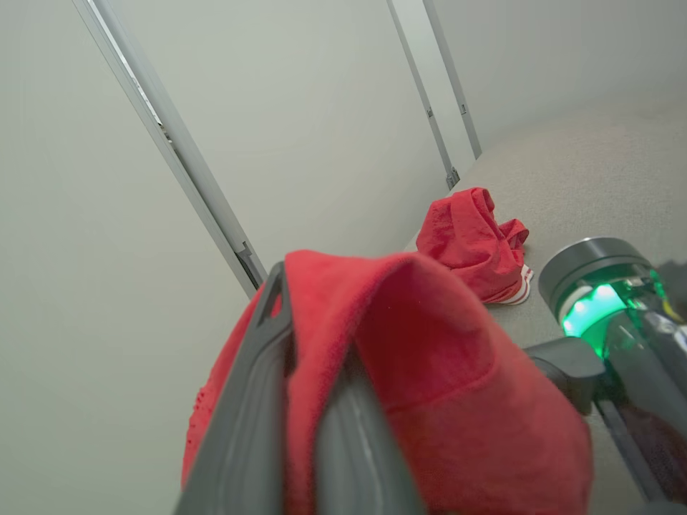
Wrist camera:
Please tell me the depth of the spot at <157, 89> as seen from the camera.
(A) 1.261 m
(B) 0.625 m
B
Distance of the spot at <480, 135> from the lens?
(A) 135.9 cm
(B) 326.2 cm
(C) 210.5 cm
A
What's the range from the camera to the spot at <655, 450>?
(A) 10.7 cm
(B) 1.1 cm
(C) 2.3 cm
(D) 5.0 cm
A
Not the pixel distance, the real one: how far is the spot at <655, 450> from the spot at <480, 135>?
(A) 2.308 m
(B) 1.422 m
B
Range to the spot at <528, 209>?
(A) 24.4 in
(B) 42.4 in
A
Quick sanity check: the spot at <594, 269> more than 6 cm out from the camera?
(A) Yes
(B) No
A
